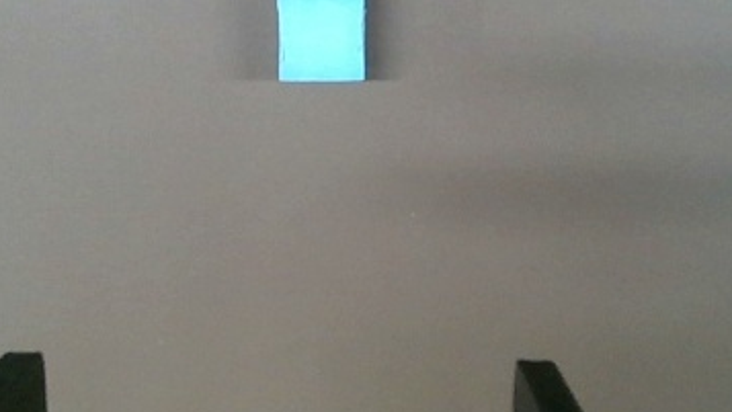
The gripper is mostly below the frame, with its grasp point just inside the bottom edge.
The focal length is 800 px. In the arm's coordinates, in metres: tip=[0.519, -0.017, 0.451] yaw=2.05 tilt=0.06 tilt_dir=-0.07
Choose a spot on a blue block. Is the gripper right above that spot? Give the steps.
Blue block: at (320, 23)
Where the gripper would land: (335, 103)
Gap right in the picture: about -0.008 m
Gap up in the picture: about 0.064 m
Picture right, in the arm's axes = (cos(yaw), sin(yaw)) = (cos(2.05), sin(2.05)) = (-0.461, 0.887)
Picture up, in the arm's axes = (-sin(yaw), cos(yaw)) = (-0.887, -0.461)
Move = gap right * picture right + gap up * picture up = -0.008 * (-0.461, 0.887) + 0.064 * (-0.887, -0.461) = (-0.053, -0.037) m
Target = tip + move = (0.519, -0.017) + (-0.053, -0.037) = (0.466, -0.054) m
Length of the move = sqrt((-0.053)^2 + (-0.037)^2) = 0.065 m
Lined up (within 0.02 m)? 0.065 >= 0.02, so no
